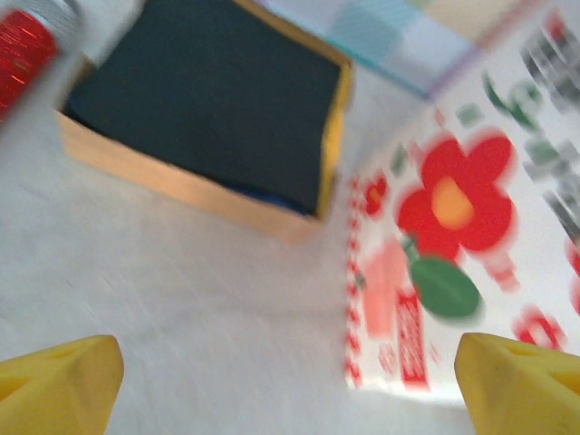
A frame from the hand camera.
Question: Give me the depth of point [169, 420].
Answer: 24.0 cm

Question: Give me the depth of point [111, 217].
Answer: 27.4 cm

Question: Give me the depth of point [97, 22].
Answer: 33.4 cm

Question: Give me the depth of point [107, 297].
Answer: 25.3 cm

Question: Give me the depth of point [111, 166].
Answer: 27.4 cm

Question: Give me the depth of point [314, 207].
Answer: 28.8 cm

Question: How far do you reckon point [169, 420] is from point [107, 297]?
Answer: 9.5 cm

